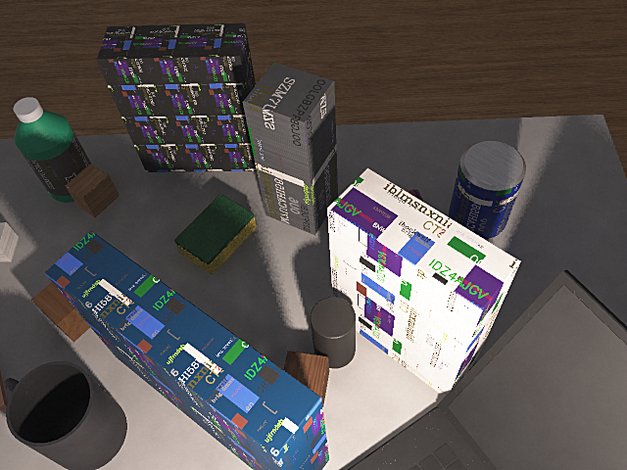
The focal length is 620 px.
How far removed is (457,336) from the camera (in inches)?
21.55

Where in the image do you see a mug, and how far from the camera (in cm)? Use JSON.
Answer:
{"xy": [60, 410], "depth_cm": 66.9}

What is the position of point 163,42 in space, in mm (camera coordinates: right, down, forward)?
(-173, -221, 707)

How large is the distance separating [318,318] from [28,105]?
0.436m

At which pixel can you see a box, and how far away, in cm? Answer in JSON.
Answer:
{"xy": [294, 145], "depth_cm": 65.8}

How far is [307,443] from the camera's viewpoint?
1.680 ft

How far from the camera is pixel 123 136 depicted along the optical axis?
0.906m

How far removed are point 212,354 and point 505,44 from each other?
204.3 cm

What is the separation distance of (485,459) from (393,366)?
135mm

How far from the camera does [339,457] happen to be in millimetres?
640

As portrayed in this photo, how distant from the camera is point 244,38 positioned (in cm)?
71.5

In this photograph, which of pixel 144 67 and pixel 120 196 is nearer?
pixel 144 67

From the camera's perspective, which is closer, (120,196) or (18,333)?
(18,333)

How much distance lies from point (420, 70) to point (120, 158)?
1.514 metres

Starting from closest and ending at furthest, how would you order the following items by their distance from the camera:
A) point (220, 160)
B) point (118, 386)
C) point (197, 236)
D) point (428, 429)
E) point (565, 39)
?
1. point (428, 429)
2. point (118, 386)
3. point (197, 236)
4. point (220, 160)
5. point (565, 39)

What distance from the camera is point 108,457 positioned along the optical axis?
64.2 centimetres

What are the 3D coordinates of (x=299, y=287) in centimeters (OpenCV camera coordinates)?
(-1.7, 6.4, 75.2)

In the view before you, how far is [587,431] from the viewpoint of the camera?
0.538 metres

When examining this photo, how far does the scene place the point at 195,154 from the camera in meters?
0.829

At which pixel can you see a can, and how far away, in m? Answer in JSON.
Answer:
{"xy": [487, 187], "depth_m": 0.687}
